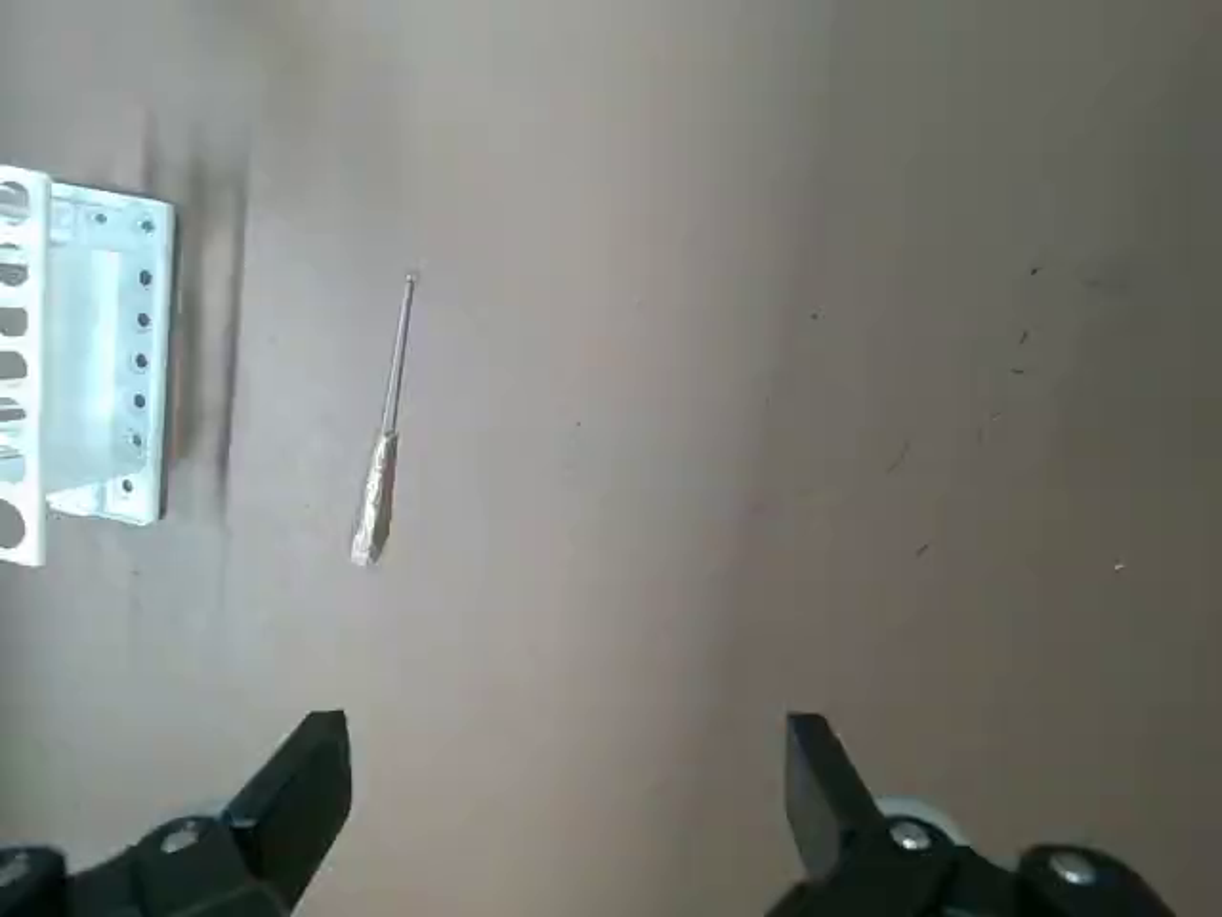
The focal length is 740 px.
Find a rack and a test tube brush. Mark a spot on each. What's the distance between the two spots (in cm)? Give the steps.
Rack: at (86, 363), depth ≈ 48.0 cm
Test tube brush: at (379, 453), depth ≈ 48.8 cm
Gap in the image plane ≈ 19.9 cm
Depth gap = 48.8 − 48.0 = 0.8 cm
Straight-line distance = √(gap in the image plane² + depth gap²) = √(19.9² + 0.8²) = 19.9 cm
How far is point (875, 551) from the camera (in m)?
0.45
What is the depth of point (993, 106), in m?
0.40
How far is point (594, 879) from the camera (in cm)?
52.4
